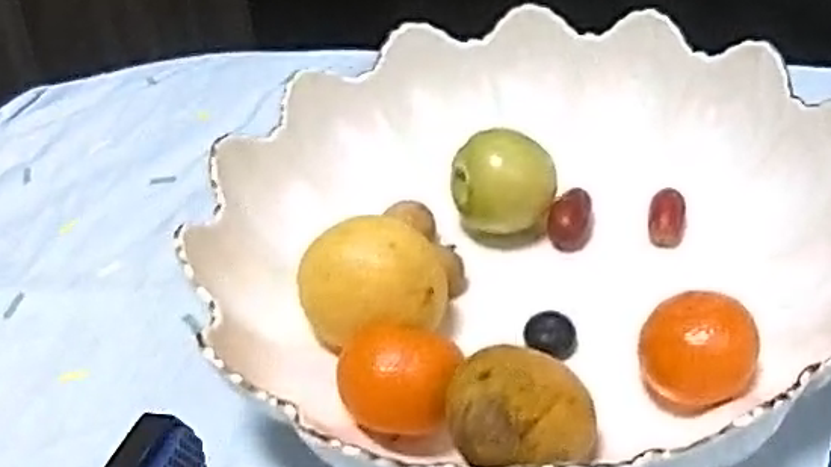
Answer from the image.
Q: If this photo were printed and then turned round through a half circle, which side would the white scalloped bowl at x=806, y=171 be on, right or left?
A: left
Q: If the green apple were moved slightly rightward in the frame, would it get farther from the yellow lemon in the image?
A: yes
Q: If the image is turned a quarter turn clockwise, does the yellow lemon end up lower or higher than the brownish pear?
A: higher
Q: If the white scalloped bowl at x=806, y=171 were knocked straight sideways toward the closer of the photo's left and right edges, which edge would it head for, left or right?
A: right
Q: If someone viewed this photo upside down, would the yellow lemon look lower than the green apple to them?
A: no
